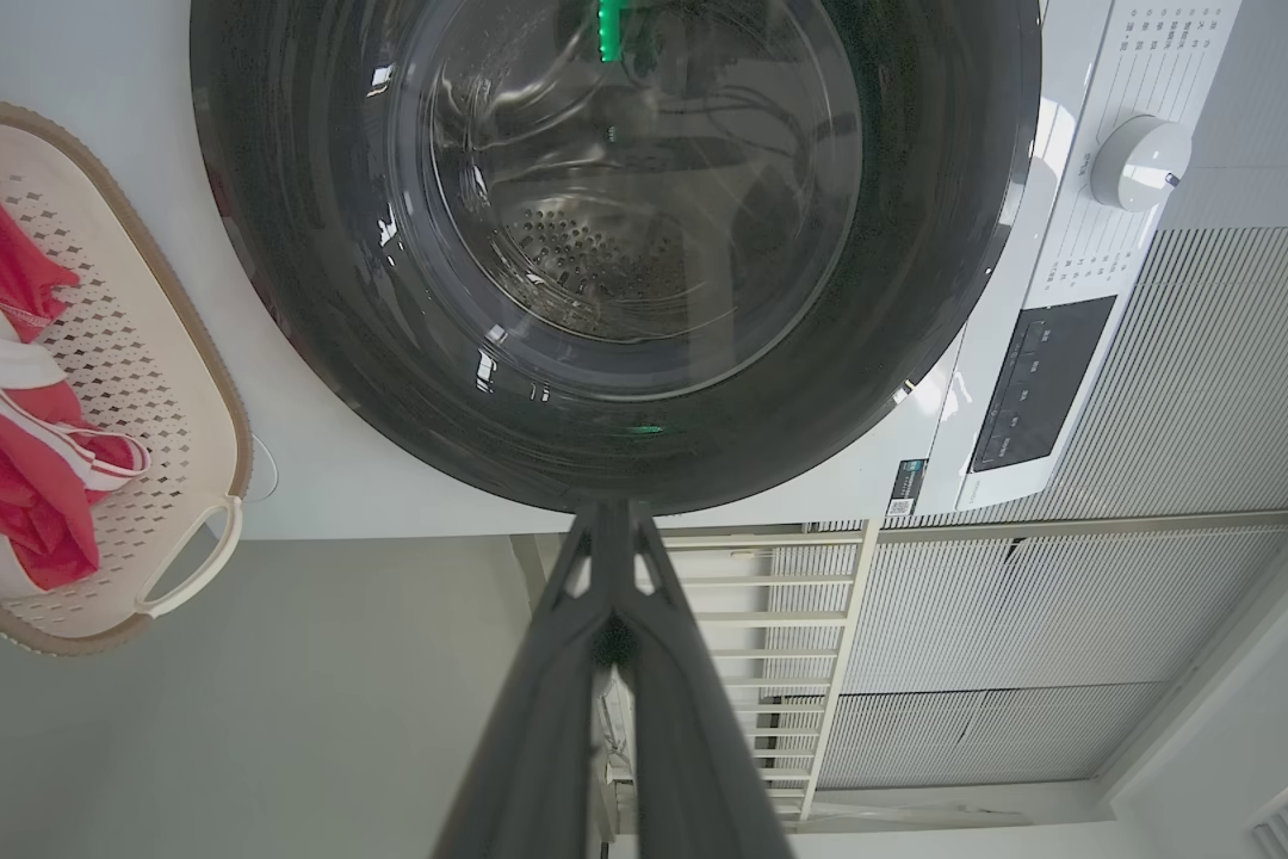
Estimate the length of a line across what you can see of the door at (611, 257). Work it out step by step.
Actual size ≈ 47.4 cm
Edges: (253, 257), (996, 257)
Size in pixels = 996 - 253 = 743 px
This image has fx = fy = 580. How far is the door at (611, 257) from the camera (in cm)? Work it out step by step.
Distance from the camera = focal length · actual size / size in pixels = 580 · 47.4 / 743 = 37.0 cm
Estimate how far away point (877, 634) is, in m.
2.230
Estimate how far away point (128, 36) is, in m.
0.326
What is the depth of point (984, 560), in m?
1.942
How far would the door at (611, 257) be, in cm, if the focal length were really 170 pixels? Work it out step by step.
Distance from the camera = focal length · actual size / size in pixels = 170 · 47.4 / 743 = 10.8 cm
